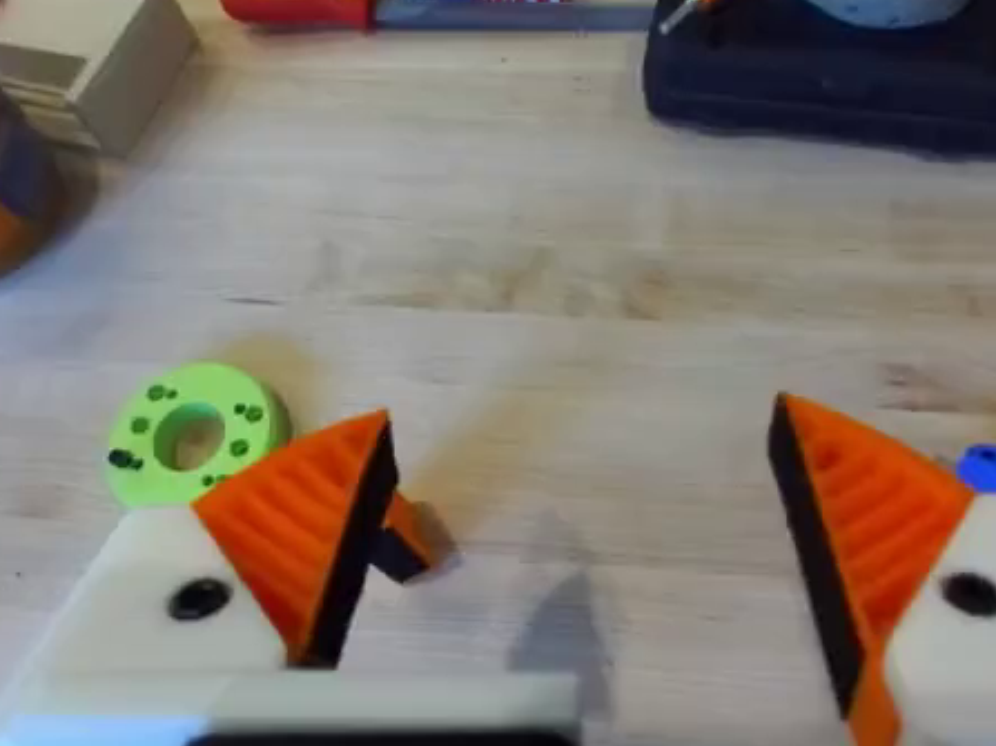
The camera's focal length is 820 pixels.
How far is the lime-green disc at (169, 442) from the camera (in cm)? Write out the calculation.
Real size ≈ 8.9 cm
Edge pixels: (108, 480), (261, 385)
Apparent size = √((261 − 108)² + (480 − 385)²) = 180 px
Depth = focal length × real size ÷ apparent size = 820 × 8.9 ÷ 180 = 40.5 cm
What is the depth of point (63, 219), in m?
0.515
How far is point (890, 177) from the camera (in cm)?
48.4
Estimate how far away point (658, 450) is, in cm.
42.3
